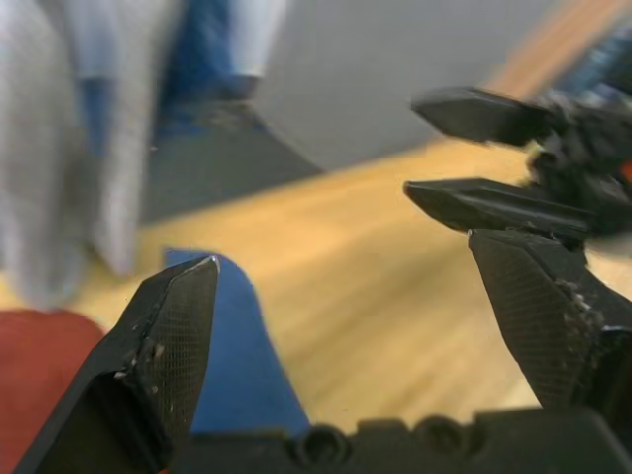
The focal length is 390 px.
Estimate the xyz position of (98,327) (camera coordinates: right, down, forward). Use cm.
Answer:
(-12.1, 5.1, 21.3)

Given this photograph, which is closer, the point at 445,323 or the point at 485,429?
the point at 485,429

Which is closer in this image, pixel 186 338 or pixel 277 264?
pixel 186 338

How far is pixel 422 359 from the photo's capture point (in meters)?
0.301

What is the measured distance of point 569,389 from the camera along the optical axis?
0.218 ft

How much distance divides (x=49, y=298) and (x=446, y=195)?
208mm

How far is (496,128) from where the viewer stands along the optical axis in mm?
205

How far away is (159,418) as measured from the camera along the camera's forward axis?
65mm

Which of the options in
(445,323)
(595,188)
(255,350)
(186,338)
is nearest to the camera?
(186,338)

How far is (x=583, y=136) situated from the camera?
177mm

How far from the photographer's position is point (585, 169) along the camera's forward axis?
0.562ft

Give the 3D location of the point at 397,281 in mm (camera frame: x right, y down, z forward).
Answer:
(67, 40, 328)

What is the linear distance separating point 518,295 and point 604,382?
0.024 meters

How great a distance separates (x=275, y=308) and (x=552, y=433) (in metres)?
0.229

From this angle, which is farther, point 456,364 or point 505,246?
point 456,364

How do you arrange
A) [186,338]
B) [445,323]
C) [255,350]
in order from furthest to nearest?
[445,323]
[255,350]
[186,338]

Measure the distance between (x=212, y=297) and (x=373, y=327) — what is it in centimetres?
21.3

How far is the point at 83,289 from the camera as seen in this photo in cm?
21.8

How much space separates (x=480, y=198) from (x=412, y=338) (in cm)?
17.6

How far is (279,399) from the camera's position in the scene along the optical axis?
0.751 feet

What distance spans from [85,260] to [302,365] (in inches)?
5.82

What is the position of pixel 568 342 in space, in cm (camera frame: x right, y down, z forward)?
(4.3, 1.8, 6.6)

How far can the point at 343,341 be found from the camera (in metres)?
0.280
